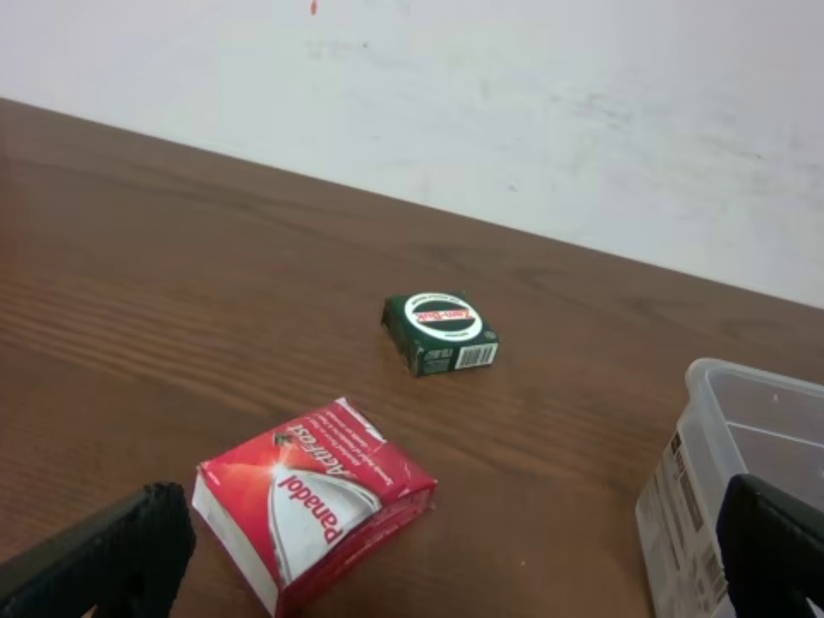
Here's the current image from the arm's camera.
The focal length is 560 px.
Must the end effector translate rightward to align with the red packet at (315, 503)? True or false?
=> False
Would the hand remain short of the dark green packet at (442, 332) following a 200 mm forward move along its axis? True or false?
=> True
What distance along the pointing axis separates the jaws from the red packet at (315, 503)?
=> ~105 mm
